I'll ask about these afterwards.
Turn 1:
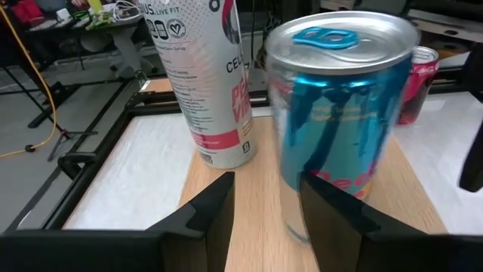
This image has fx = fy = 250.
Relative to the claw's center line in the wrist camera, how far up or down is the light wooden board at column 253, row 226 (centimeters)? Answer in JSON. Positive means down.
{"down_cm": 6.6}
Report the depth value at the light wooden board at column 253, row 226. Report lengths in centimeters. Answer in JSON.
{"estimate_cm": 17.9}
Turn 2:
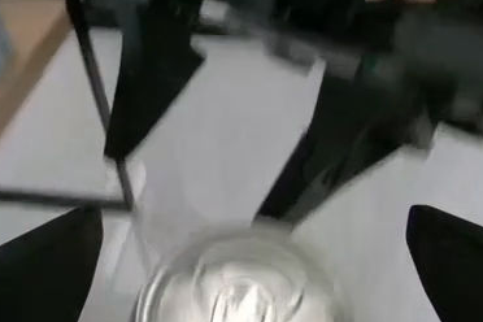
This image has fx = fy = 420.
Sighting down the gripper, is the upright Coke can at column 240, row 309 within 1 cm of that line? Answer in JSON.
{"estimate": false}
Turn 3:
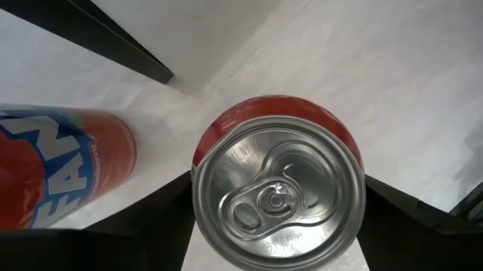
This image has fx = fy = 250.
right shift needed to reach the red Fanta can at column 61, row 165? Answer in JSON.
{"estimate": false}
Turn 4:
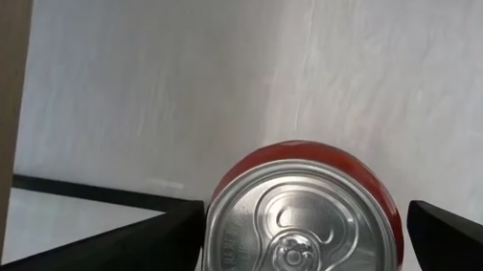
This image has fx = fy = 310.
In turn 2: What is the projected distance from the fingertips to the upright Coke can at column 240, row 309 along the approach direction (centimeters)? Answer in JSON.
{"estimate_cm": 0.7}
